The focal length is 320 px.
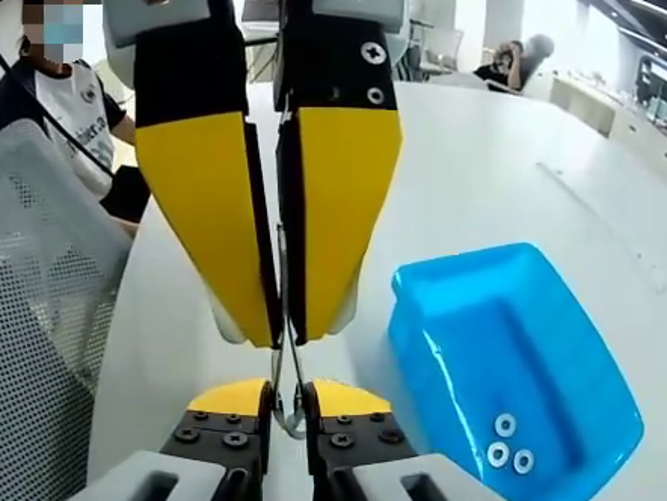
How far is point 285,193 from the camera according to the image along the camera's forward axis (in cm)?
6.1

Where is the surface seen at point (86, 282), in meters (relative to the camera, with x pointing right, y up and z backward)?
(-0.198, -0.029, -0.202)

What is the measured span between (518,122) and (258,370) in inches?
28.20

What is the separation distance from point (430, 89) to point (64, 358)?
0.852 m

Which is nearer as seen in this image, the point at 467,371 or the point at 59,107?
the point at 467,371

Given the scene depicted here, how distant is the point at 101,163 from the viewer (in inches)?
24.06

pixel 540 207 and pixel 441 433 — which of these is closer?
pixel 441 433

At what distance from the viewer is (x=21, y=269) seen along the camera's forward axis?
0.142 m

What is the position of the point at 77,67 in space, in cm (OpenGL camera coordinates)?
(-62.8, 46.5, -50.9)

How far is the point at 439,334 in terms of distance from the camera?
20.5 centimetres

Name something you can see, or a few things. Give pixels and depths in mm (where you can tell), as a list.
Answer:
- blue container (486, 323): 212 mm
- tweezers (276, 245)

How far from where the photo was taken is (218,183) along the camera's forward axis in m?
0.052

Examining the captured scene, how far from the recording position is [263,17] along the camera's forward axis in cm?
75.7

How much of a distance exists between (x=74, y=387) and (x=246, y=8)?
1.094m

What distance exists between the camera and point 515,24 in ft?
9.188

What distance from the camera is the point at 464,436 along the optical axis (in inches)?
4.64

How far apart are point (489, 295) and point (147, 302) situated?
257 mm
